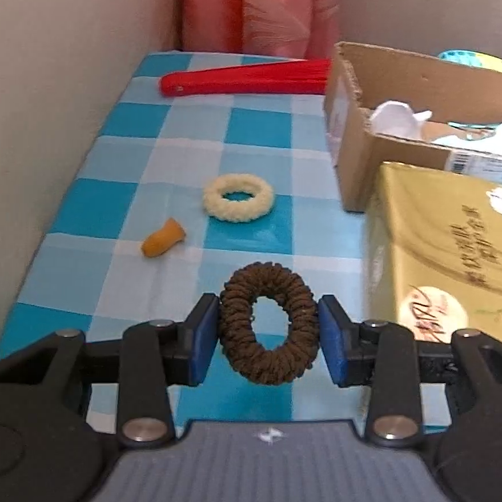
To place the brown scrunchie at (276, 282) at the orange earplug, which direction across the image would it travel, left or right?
left
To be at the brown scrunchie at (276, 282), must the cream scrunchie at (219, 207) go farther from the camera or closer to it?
closer
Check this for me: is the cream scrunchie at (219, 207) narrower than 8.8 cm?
yes
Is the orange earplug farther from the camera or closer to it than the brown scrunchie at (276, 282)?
farther
